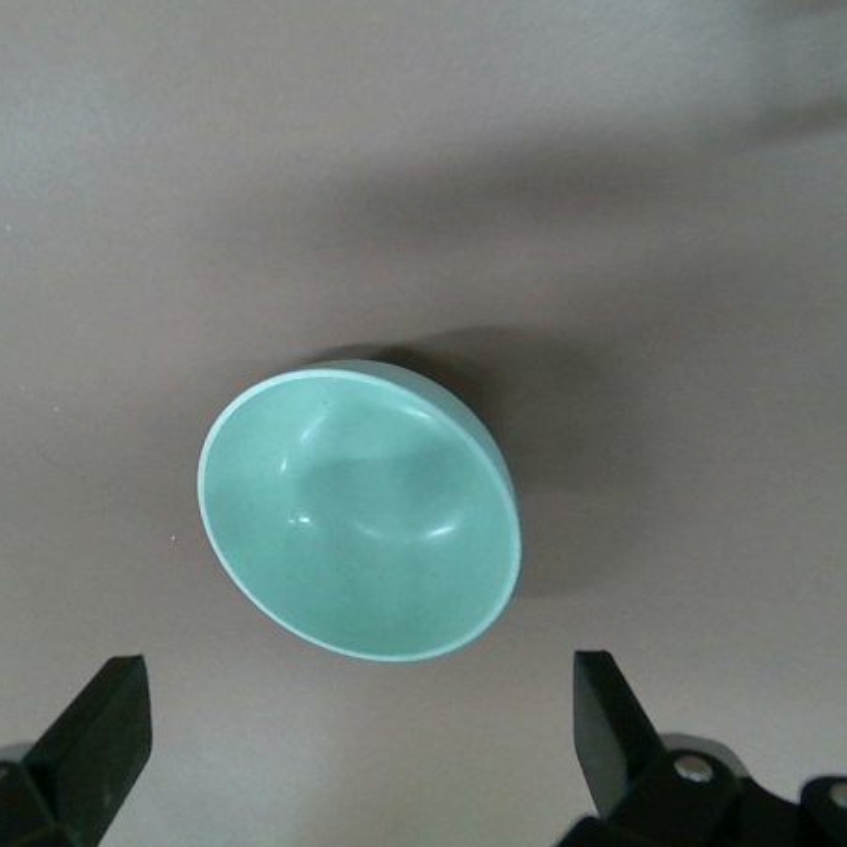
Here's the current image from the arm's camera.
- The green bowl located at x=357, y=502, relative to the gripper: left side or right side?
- Confirmed: left.
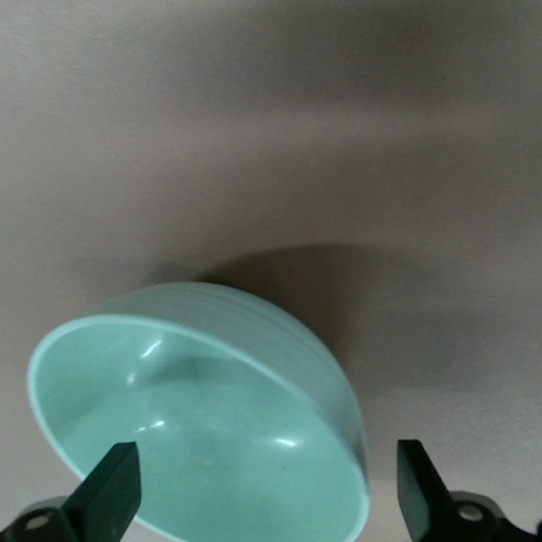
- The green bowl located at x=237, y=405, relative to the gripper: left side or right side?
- Confirmed: left.
